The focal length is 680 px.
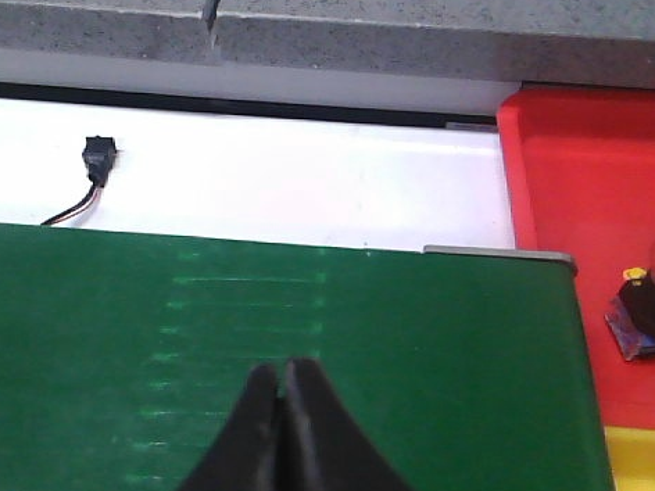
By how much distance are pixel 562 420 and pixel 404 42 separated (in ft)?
0.860

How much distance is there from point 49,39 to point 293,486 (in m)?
0.463

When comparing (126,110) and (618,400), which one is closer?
(618,400)

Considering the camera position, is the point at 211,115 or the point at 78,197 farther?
the point at 211,115

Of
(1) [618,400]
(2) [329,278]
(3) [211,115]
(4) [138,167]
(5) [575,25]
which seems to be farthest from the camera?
(3) [211,115]

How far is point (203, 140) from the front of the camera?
20.17 inches

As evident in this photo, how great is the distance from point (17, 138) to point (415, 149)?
302mm

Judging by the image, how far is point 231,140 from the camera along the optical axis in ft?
1.684

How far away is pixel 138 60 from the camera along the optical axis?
487mm

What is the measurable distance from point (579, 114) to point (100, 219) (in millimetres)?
346

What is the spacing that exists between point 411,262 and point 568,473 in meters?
0.121

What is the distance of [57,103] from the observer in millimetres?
532

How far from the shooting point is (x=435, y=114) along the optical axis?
1.736ft

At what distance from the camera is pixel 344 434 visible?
0.089 metres

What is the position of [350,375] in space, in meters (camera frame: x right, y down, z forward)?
(0.011, 0.061, 0.325)

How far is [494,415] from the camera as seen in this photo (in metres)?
0.317

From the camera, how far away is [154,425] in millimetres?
306

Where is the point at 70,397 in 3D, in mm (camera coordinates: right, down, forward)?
(-119, 70, 311)

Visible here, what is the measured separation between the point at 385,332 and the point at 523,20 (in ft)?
0.798

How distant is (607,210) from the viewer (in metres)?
0.479

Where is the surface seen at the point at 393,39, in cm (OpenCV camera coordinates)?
(4.4, -13.7, 45.8)

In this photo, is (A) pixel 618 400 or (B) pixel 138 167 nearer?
(A) pixel 618 400

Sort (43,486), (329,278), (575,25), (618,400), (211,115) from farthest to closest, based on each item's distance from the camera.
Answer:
(211,115)
(575,25)
(618,400)
(329,278)
(43,486)
